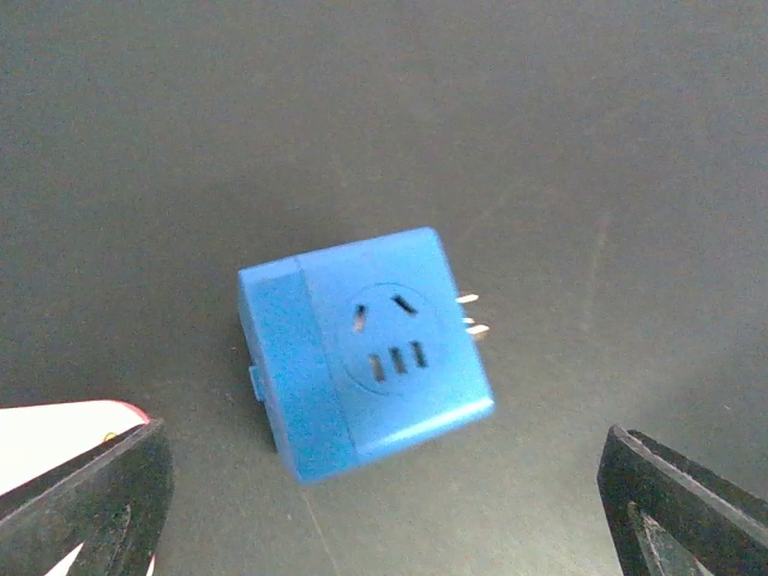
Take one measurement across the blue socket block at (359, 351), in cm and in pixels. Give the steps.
Actual size: about 5.8 cm
Edge pixels: (325, 249), (393, 452)
Size in pixels = sqrt((393 - 325)^2 + (452 - 249)^2) = 214 px
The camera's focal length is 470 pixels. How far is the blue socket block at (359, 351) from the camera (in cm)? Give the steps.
Depth = focal length * actual size / size in pixels = 470 * 5.8 / 214 = 12.7 cm
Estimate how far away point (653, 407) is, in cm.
22.2
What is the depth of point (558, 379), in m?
0.21
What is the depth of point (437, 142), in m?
0.22
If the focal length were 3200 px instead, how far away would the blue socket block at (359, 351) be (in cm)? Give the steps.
Depth = focal length * actual size / size in pixels = 3200 * 5.8 / 214 = 86.7 cm
